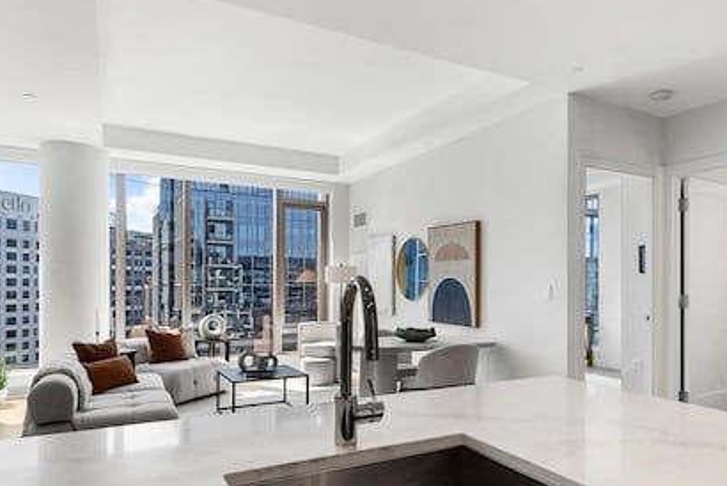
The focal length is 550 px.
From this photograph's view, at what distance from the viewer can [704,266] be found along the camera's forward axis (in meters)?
4.31

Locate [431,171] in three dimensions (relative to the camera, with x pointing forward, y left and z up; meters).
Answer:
(5.68, -0.71, 0.73)

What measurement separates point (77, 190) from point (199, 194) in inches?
73.8

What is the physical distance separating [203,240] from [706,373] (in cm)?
586

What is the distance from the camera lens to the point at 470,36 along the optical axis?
304 cm

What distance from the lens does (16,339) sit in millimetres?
5830

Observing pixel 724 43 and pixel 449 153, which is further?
pixel 449 153

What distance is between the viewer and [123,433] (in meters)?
1.30

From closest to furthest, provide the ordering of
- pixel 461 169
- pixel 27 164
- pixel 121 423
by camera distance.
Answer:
pixel 121 423 < pixel 461 169 < pixel 27 164

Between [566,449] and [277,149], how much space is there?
6.11m

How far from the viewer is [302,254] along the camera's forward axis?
7.89m

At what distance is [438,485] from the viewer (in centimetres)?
124

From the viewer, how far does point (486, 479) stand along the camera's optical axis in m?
1.19

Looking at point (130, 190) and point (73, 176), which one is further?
point (130, 190)

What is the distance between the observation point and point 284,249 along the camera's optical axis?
779 centimetres

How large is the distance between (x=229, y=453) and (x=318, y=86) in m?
3.98

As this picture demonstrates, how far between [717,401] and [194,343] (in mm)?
5105

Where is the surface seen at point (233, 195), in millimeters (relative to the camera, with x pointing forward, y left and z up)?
(7557, 1706, 609)

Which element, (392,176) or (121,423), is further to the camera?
(392,176)

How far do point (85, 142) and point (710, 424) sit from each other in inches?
230

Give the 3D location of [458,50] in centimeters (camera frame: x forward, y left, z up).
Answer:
(321, -55, 110)

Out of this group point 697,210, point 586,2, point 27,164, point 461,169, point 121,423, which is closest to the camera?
point 586,2

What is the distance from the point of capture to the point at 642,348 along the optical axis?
14.2 ft
